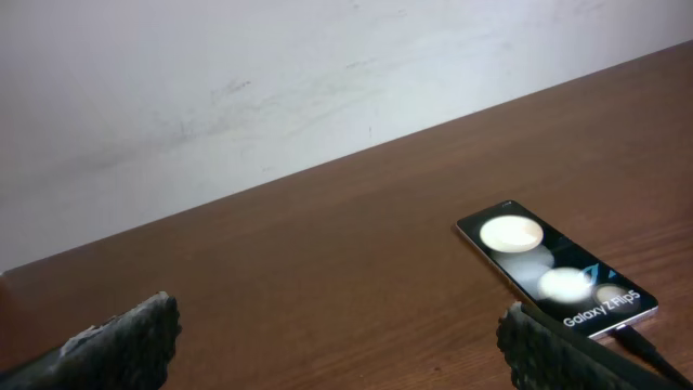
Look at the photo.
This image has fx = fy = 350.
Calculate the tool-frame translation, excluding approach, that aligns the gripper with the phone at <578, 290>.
right by 18.0 cm, down by 11.4 cm
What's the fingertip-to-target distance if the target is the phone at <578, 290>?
25.5 cm
